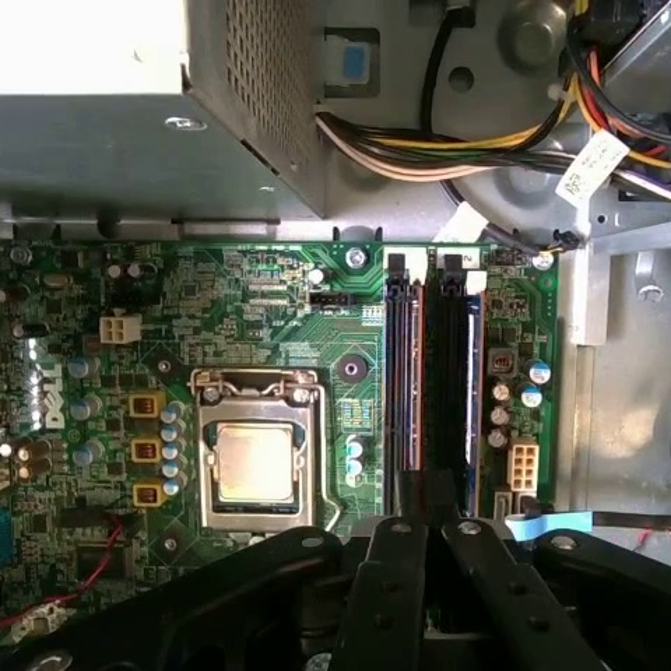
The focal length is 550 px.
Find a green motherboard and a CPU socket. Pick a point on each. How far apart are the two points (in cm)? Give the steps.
Green motherboard: pixel (186, 392), depth ≈ 22.1 cm
CPU socket: pixel (260, 418), depth ≈ 21.8 cm
Gap across the image ≈ 3.2 cm
Depth gap = 22.1 - 21.8 = 0.3 cm
Straight-line distance = sqrt(gap across the image^2 + depth gap^2) = sqrt(3.2^2 + 0.3^2) = 3.2 cm
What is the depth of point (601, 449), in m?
0.239
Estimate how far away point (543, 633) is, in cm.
7.7
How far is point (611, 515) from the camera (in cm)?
21.5
